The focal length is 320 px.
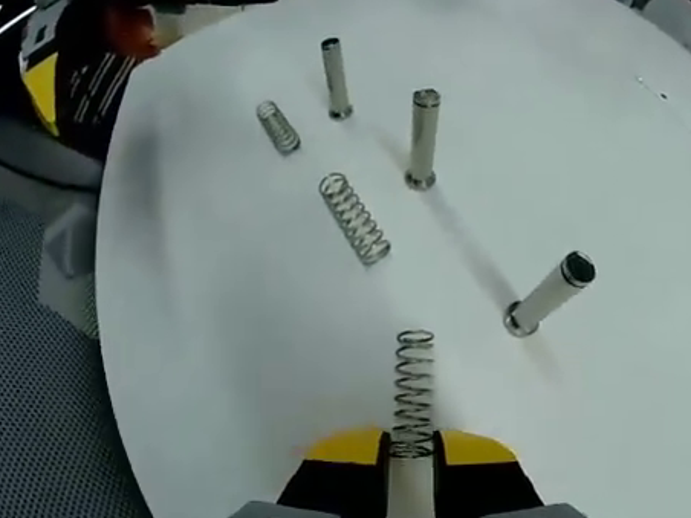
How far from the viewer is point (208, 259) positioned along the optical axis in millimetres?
170

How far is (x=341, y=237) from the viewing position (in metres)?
0.16

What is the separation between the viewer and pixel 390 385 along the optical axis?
4.92 inches

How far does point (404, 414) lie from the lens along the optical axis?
118mm

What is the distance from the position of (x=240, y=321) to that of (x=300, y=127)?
13.6cm

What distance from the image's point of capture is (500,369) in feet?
0.39

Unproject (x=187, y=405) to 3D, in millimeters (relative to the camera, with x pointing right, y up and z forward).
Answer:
(-81, -68, 134)

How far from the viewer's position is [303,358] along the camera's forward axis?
136 mm

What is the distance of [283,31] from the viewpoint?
0.32 metres

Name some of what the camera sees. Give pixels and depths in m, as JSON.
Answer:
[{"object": "white table", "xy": [632, 434], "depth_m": 0.090}, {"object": "spring", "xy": [412, 379], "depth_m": 0.124}]

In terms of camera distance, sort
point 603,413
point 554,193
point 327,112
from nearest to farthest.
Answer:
point 603,413 → point 554,193 → point 327,112

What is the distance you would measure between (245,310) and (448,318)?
9.6cm

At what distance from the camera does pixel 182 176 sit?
211 mm

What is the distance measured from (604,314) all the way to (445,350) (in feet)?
0.28

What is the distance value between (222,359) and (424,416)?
0.10 metres

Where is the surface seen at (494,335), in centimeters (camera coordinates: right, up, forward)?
(6.4, -3.3, 12.7)

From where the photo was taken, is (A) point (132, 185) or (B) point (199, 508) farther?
(A) point (132, 185)
